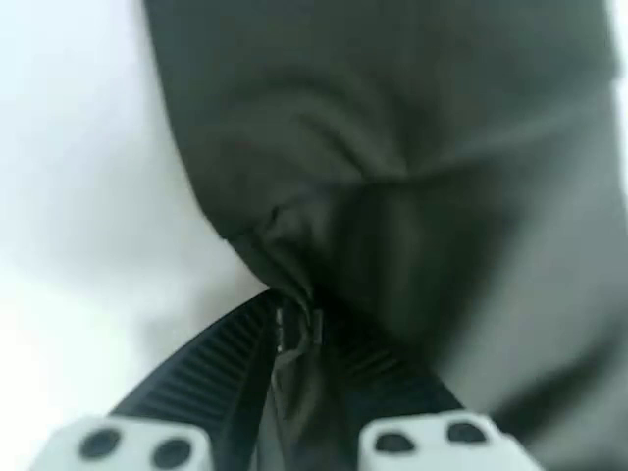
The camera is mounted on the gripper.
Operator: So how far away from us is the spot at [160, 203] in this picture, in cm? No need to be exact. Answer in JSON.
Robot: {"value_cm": 13}
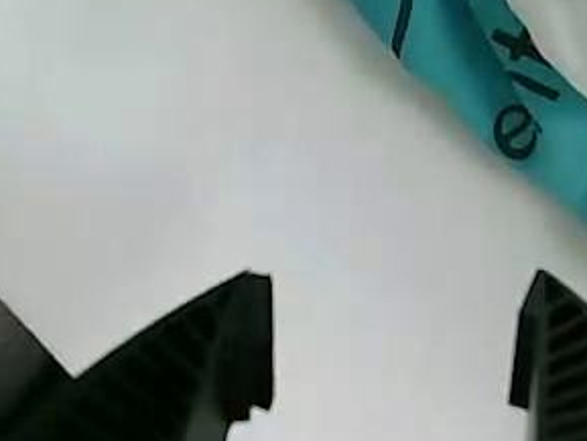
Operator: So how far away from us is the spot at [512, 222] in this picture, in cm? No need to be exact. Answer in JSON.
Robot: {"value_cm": 22}
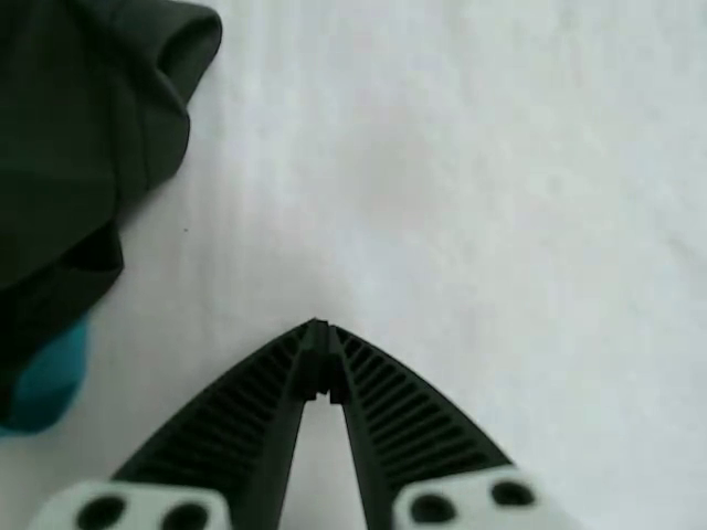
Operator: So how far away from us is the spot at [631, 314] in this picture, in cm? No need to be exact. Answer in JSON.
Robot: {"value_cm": 12}
